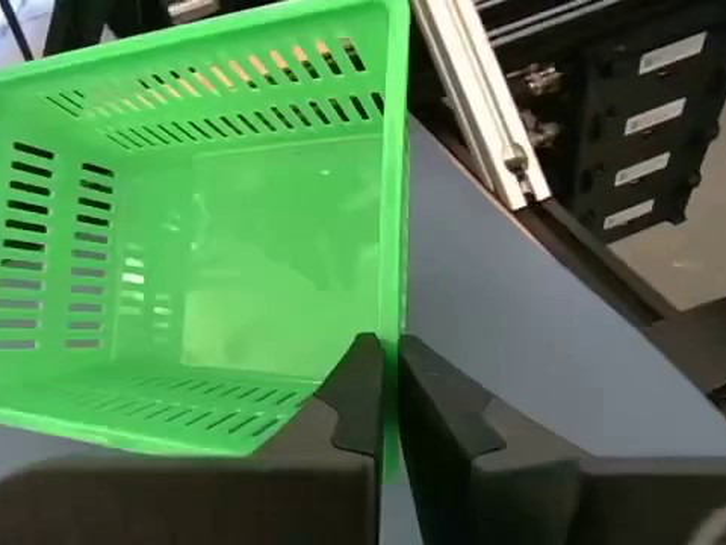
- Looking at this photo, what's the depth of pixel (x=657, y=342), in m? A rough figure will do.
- Depth: 0.15 meters.
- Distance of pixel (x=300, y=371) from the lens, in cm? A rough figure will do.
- Close to 16 centimeters.
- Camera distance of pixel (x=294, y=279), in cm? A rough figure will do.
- That's 17 centimeters.
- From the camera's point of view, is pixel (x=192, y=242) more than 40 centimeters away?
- no
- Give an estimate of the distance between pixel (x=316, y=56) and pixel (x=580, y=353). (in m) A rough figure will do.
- That's roughly 0.12 meters.
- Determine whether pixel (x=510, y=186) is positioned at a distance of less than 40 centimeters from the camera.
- yes
